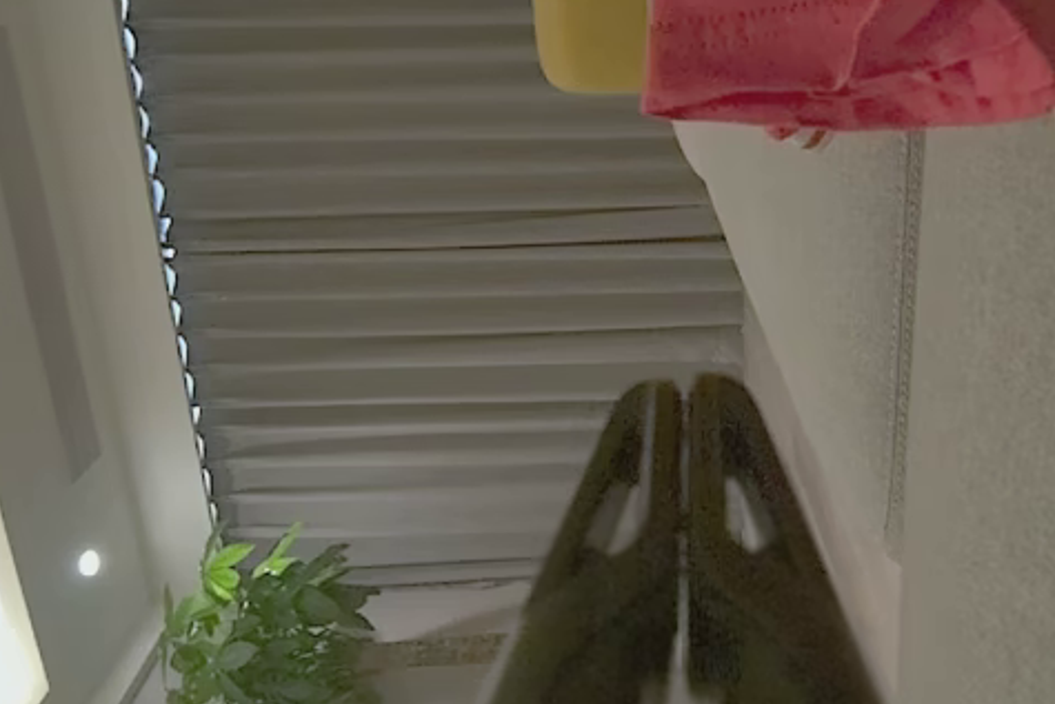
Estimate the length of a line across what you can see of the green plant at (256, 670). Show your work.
Physical size ≈ 59.4 cm
Endpoints: (166, 680), (363, 660)
Size in pixels = √((363 - 166)² + (680 - 660)²) = 198 px
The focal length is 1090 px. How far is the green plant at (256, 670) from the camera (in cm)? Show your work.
Distance from the camera = focal length × physical size / size in pixels = 1090 × 59.4 / 198 = 327.0 cm
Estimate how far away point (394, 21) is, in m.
3.563
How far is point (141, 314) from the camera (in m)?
3.823
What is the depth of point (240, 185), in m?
3.717
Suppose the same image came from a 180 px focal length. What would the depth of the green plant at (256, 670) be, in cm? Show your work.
Distance from the camera = focal length × physical size / size in pixels = 180 × 59.4 / 198 = 54.0 cm
